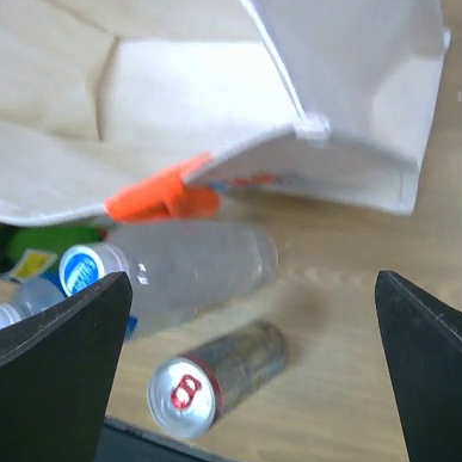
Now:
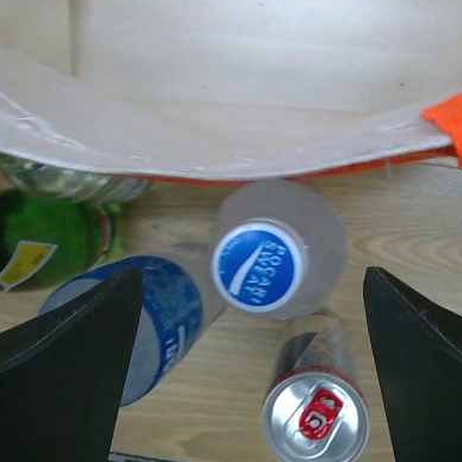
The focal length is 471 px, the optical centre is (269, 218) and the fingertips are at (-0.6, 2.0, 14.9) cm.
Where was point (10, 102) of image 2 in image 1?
out of view
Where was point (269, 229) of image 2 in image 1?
[89, 253]
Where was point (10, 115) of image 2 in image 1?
out of view
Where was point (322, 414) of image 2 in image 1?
[187, 392]
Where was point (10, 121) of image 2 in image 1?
out of view
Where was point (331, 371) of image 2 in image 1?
[197, 361]
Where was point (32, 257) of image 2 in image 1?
[37, 261]
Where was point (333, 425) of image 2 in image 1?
[192, 402]
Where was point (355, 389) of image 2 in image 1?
[209, 380]
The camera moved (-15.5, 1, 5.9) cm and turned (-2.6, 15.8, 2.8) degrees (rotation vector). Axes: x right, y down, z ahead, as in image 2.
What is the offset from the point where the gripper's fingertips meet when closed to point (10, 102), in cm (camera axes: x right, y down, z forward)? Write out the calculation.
Match in image 1: out of view, so can't triangulate
Depth by eye ≈ 15.0 cm
Right of the camera ≈ -8.4 cm
Down from the camera ≈ -3.8 cm
Offset = (right, down, depth) - fingertips = (-8.4, -3.8, 15.0) - (-0.6, 2.0, 14.9) = (-7.8, -5.8, 0.1) cm
Between the fingers? no
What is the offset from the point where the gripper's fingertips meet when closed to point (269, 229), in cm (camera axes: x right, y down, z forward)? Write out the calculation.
Match in image 1: (89, 253)
Lens distortion: small
With the camera's turn undone = (89, 253) rotated by (2.6, -15.8, -2.8) degrees = (-79, 249)
Shift in x = -79 - 269 = -348 px
Pixels from centre = -79 - 269 = -348 px
Depth = (focal length · move right - pixels from centre · move ahead) / shift = (471 · (-15.5) - (-348) · 5.9) / (-348) = (-7300.5 - (-2053.2)) / (-348) = -5247.3 / (-348) = 15.1 cm
Right of the camera = (x - centre x) · depth / focal length = (269 - 269) · 15.1 / 471 = 0.0 cm
Down from the camera = (y - centre y) · depth / focal length = (229 - 218) · 15.1 / 471 = 0.4 cm
Offset = (right, down, depth) - fingertips = (0.0, 0.4, 15.1) - (-0.6, 2.0, 14.9) = (0.6, -1.6, 0.2) cm
Between the fingers? maybe
